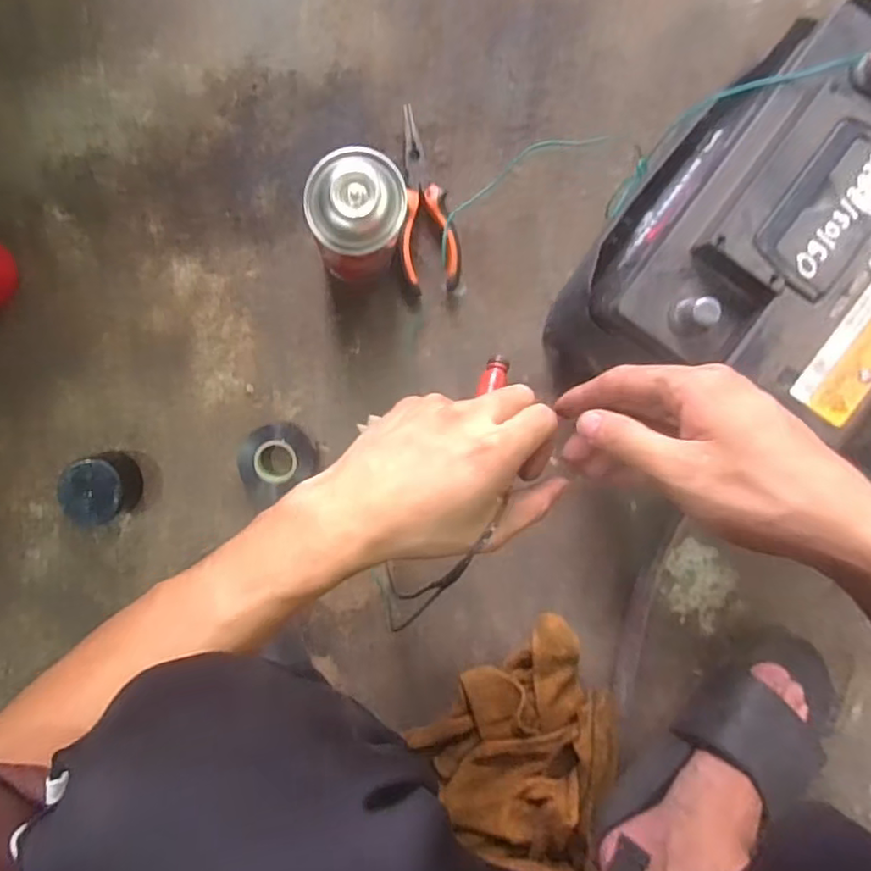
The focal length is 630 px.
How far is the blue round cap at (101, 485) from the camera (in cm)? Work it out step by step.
Opposite edges: (57, 490), (144, 490)
Actual size across the view ≈ 7.9 cm
Size in the image = 144 − 57 = 87 px
Distance = focal length × actual size ÷ size in the image = 630 × 7.9 ÷ 87 = 57.2 cm
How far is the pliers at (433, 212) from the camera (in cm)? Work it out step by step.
Opposite edges: (410, 105), (410, 294)
Actual size across the view ≈ 16.6 cm
Size in the image = 294 − 105 = 189 px
Distance = focal length × actual size ÷ size in the image = 630 × 16.6 ÷ 189 = 55.3 cm
